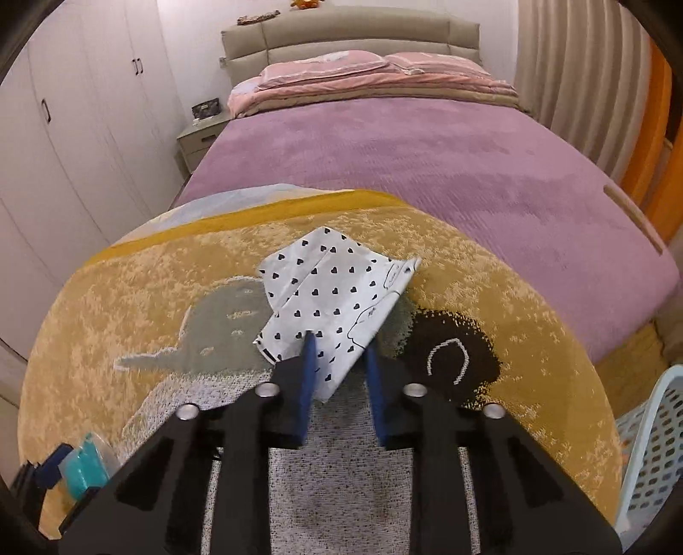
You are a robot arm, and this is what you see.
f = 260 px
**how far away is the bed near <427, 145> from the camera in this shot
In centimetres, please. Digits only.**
67.0

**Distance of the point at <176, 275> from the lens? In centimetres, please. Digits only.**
16.4

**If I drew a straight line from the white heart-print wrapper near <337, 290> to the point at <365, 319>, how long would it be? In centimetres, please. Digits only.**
2.2

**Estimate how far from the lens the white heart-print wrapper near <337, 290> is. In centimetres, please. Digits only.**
13.1

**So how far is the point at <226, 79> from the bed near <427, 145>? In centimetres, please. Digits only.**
180.3

